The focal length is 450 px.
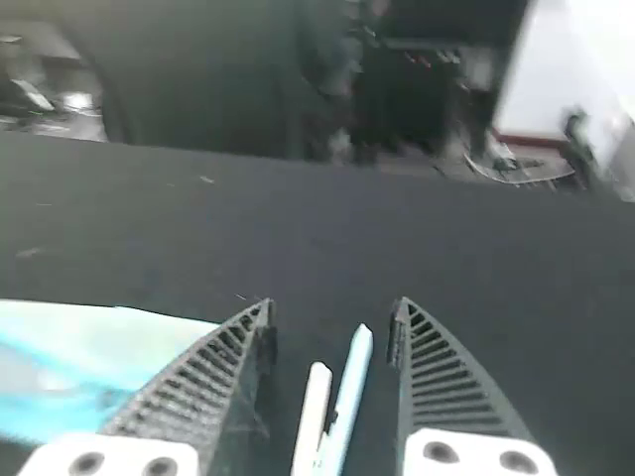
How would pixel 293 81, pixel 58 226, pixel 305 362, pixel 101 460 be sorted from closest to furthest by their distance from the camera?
pixel 101 460, pixel 305 362, pixel 58 226, pixel 293 81

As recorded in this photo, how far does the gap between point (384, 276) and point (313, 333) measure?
0.080 m

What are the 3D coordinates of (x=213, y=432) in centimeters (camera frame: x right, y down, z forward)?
(-2.1, 3.6, 8.3)

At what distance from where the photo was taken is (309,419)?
11.57 inches

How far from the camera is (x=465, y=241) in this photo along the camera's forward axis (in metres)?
0.397

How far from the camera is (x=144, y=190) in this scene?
0.476 metres

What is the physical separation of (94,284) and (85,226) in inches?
3.18

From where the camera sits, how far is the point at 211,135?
0.837 metres

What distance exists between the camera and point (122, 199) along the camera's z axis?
0.468 m

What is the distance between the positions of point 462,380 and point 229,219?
0.366 meters

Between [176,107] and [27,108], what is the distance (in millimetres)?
1427

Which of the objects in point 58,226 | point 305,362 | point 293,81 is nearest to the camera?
point 305,362

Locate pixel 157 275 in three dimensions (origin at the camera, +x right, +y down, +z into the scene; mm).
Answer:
(-149, 33, 395)

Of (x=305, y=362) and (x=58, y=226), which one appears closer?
(x=305, y=362)

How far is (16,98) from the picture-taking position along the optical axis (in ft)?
5.909

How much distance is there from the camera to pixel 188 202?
45.9cm

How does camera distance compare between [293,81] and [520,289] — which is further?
[293,81]

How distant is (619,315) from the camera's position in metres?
0.334

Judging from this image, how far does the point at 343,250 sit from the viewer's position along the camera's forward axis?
0.398m

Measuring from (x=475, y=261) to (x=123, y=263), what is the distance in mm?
312

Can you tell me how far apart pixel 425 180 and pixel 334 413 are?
256 millimetres

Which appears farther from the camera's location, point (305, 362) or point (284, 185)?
point (284, 185)

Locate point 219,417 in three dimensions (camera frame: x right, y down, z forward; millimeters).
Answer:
(-21, 35, 87)
